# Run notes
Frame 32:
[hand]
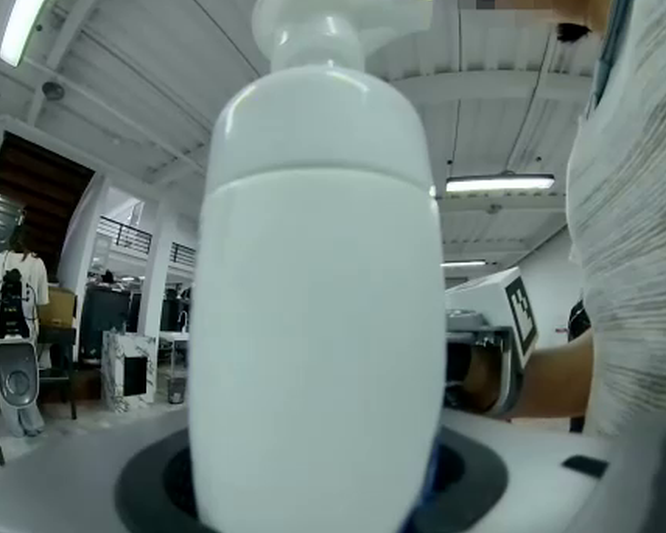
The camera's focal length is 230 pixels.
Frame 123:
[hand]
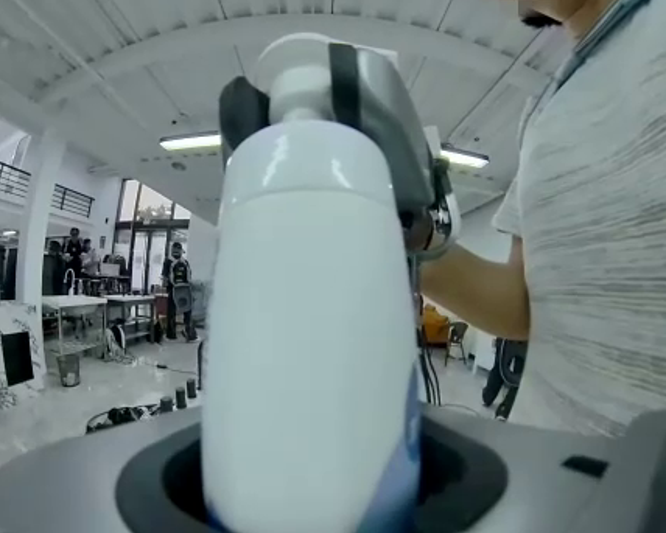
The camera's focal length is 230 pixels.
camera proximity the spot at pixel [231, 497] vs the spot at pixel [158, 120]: spot at pixel [231, 497]
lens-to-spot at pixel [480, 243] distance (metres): 4.01
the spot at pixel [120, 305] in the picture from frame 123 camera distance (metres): 2.45
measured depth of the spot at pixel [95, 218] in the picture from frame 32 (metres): 2.01
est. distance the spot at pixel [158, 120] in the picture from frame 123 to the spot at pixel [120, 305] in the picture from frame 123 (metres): 2.46
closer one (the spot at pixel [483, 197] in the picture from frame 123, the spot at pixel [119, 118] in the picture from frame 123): spot at pixel [119, 118] in the picture from frame 123
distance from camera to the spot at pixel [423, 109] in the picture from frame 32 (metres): 1.82
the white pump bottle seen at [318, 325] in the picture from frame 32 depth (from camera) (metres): 0.05
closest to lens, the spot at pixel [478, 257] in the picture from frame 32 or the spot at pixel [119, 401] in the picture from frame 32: spot at pixel [119, 401] in the picture from frame 32
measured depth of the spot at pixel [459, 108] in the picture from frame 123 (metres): 1.98
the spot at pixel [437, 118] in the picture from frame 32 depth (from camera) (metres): 1.89
